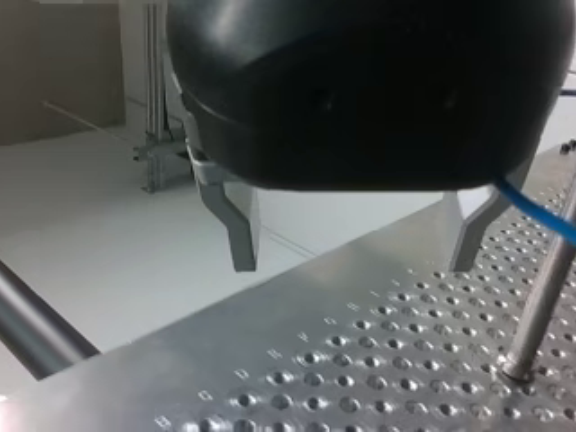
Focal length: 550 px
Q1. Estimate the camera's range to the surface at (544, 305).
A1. 9.2 inches

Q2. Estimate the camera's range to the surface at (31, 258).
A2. 61.0 inches

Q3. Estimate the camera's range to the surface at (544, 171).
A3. 21.4 inches

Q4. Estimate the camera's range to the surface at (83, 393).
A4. 8.5 inches

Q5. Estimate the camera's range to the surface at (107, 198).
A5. 75.7 inches

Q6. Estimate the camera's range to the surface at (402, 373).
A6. 9.6 inches

